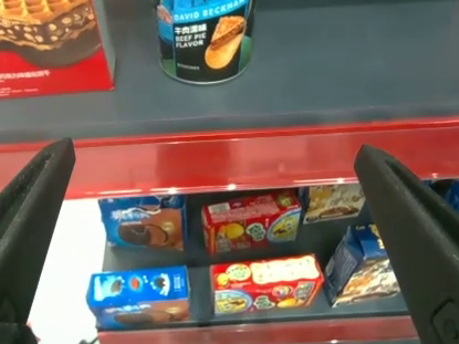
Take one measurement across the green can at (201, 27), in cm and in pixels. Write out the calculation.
Physical size ~ 6.0 cm
Edge pixels: (157, 27), (252, 27)
Size in the image = 252 - 157 = 95 px
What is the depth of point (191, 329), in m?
0.505
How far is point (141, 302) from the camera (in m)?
0.466
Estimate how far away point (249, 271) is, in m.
0.480
